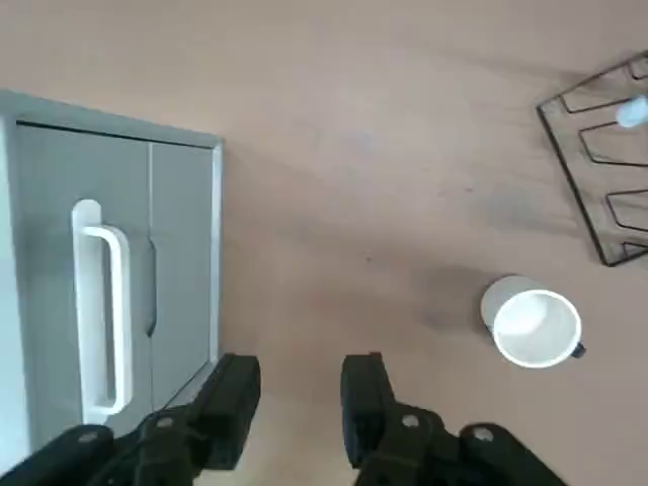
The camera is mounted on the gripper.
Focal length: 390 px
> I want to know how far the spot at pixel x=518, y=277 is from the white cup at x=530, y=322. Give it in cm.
around 6.8 centimetres
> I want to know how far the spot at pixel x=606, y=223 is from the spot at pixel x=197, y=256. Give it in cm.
around 53.3 centimetres
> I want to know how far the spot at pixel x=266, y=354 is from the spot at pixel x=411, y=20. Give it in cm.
around 50.0 centimetres
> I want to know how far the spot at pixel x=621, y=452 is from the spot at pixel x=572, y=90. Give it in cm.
around 49.7 centimetres
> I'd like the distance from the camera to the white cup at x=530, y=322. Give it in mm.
around 527 millimetres
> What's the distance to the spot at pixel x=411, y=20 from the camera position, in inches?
around 19.1 inches
